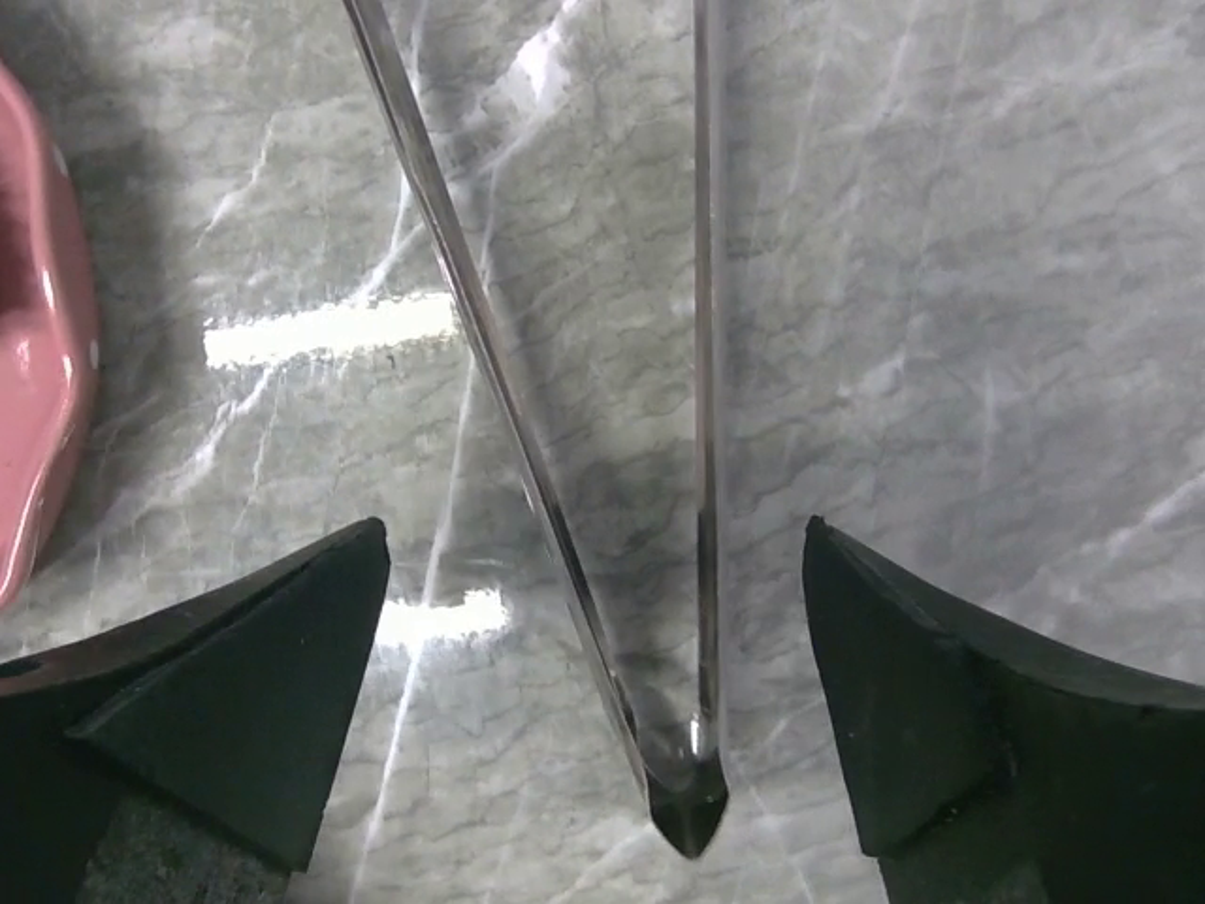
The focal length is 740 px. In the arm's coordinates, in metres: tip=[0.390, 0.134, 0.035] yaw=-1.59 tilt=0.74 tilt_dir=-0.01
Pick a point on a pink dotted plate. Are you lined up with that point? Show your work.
Pink dotted plate: at (48, 302)
Where the gripper would land if lowered vertically: (597, 509)
Error right in the picture ~ -0.106 m
Error up in the picture ~ 0.047 m
Picture right, in the arm's axes = (cos(yaw), sin(yaw)) = (cos(-1.59), sin(-1.59)) = (-0.019, -1.000)
Picture up, in the arm's axes = (-sin(yaw), cos(yaw)) = (1.000, -0.019)
Move = error right * picture right + error up * picture up = -0.106 * (-0.019, -1.000) + 0.047 * (1.000, -0.019) = (0.049, 0.105) m
New position = tip + move = (0.390, 0.134) + (0.049, 0.105) = (0.439, 0.239) m
Distance to move = sqrt(0.049**2 + 0.105**2) = 0.116 m
Lined up (within 0.02 m)? 0.116 >= 0.02, so no
